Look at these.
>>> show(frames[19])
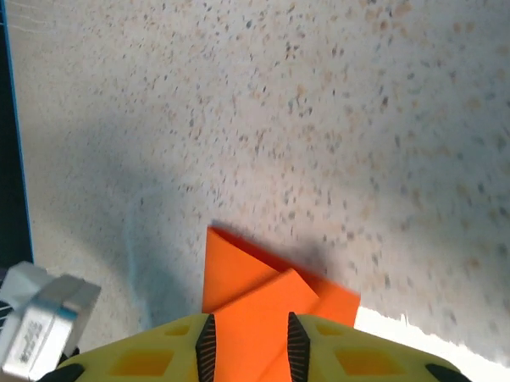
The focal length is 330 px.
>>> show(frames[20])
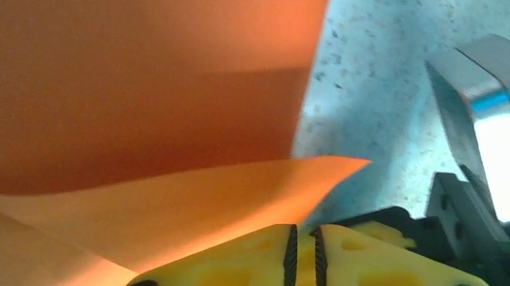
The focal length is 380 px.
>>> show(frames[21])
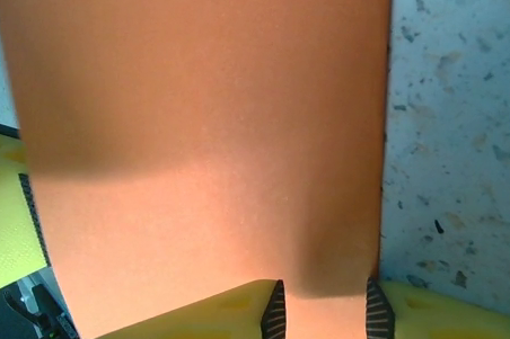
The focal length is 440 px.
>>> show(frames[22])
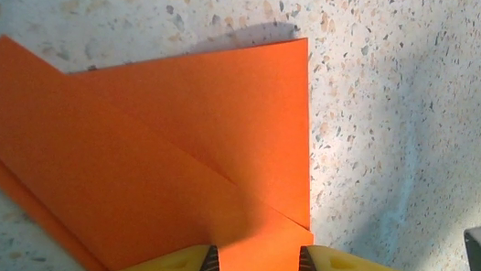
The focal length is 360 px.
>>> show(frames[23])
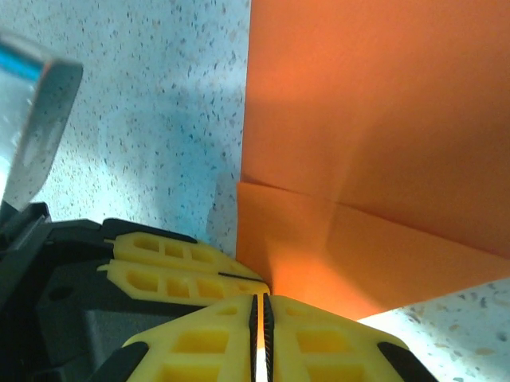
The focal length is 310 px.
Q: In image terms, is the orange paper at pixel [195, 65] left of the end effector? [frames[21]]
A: yes
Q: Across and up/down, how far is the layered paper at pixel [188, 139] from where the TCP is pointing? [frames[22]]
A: 1.6 cm to the left / 3.4 cm up
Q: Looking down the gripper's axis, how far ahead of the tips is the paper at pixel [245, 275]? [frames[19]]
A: around 6.9 cm
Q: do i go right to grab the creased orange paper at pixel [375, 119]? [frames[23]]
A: yes
